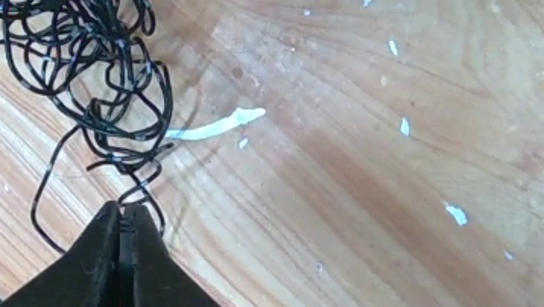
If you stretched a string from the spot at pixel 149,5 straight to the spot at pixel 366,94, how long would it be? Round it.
Approximately 0.07 meters.
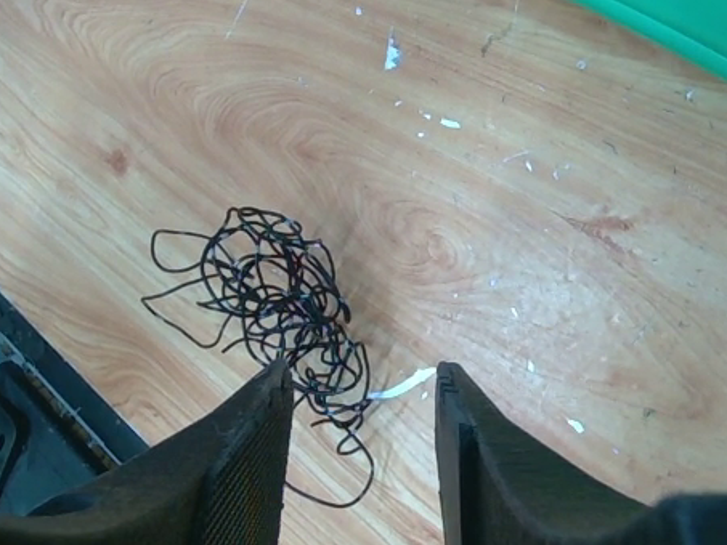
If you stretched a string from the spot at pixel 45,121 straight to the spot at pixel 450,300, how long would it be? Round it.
Approximately 0.29 meters.
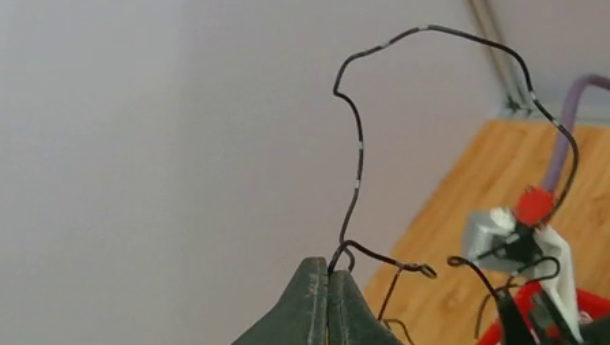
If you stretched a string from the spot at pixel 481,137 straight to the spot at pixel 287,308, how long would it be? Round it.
Approximately 0.96 meters.
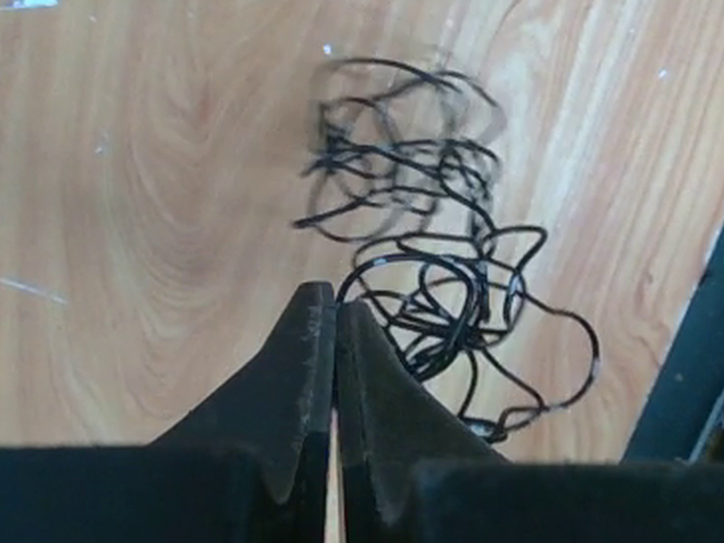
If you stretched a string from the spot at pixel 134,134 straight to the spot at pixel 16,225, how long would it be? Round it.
Approximately 0.05 meters.
